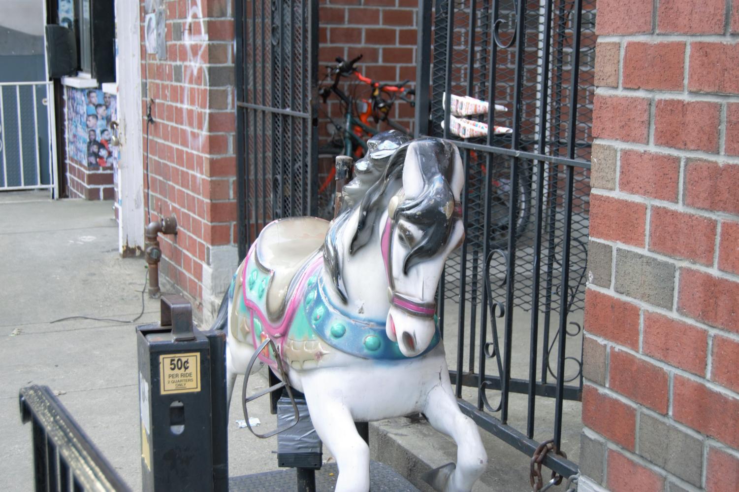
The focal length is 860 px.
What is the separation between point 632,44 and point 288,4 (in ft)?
9.13

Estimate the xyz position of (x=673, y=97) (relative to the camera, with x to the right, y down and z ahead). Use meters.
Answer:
(0.77, -0.38, 2.19)

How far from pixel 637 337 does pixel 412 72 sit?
4.67 metres

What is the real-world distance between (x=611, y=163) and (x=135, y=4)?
509cm

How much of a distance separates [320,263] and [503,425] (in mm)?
1080

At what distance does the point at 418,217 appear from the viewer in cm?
211

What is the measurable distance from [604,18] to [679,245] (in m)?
0.68

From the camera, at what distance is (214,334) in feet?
5.21

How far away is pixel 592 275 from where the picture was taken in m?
2.52

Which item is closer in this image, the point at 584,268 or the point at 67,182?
the point at 584,268

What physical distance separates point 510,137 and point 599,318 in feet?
10.5

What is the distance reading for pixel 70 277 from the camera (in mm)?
6605

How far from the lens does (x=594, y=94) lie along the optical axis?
246cm

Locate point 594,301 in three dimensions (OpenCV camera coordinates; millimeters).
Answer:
(656, 162, 2521)

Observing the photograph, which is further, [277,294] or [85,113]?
[85,113]

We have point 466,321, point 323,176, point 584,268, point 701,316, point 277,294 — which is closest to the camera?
point 701,316

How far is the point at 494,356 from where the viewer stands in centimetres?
349

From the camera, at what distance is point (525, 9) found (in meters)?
3.01

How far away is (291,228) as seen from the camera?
3.06m

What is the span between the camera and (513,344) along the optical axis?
500 cm

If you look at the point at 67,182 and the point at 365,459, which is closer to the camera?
the point at 365,459

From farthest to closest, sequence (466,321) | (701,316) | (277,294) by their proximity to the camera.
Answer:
(466,321) → (277,294) → (701,316)

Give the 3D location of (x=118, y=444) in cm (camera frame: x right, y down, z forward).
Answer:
(-112, 88, 386)
